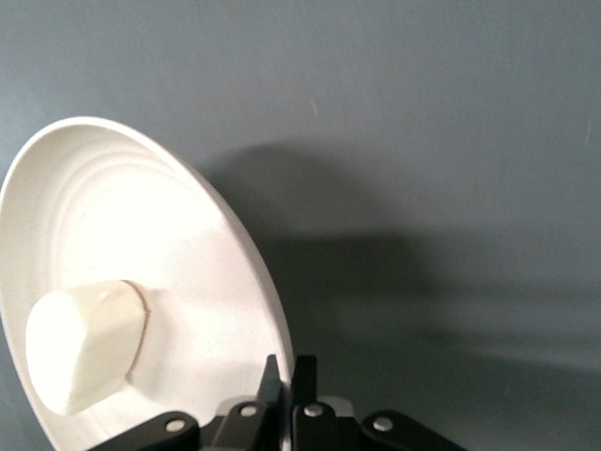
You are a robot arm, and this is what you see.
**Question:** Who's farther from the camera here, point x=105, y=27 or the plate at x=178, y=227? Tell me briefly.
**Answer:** Looks like point x=105, y=27.

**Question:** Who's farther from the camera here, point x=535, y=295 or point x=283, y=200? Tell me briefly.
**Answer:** Looks like point x=283, y=200.

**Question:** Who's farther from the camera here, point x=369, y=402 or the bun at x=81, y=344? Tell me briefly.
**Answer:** Looks like point x=369, y=402.

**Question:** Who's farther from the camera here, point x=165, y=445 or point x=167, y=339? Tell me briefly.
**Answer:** Looks like point x=167, y=339.

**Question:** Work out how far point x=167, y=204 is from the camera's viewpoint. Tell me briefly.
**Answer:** 184 millimetres, roughly.

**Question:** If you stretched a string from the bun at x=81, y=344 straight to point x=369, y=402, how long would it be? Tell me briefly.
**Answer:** About 144 millimetres.

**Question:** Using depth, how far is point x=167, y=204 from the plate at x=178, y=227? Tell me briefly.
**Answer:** approx 11 millimetres

